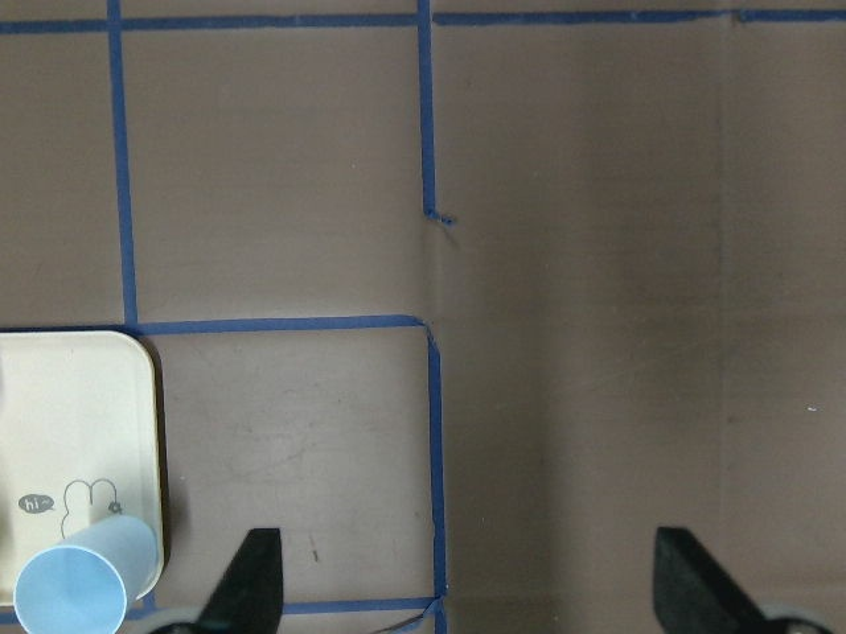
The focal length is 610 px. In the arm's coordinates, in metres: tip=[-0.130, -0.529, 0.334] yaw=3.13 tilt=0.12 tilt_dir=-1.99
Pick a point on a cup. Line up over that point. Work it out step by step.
Cup: pixel (81, 584)
Spot straight below the gripper: (426, 388)
Offset right in the image ≈ -0.270 m
Offset up in the image ≈ -0.143 m
Image right, in the arm's axes = (cos(yaw), sin(yaw)) = (cos(3.13), sin(3.13)) = (-1.000, 0.012)
Image up, in the arm's axes = (-sin(yaw), cos(yaw)) = (-0.012, -1.000)
Move = offset right × image right + offset up × image up = -0.270 × (-1.000, 0.012) + (-0.143) × (-0.012, -1.000) = (0.272, 0.140) m
Goal = tip + move = (-0.130, -0.529) + (0.272, 0.140) = (0.142, -0.389) m
Distance to move = √(0.272² + 0.140²) = 0.306 m
Lined up before moving (within 0.02 m)? 0.306 ≥ 0.02, so no
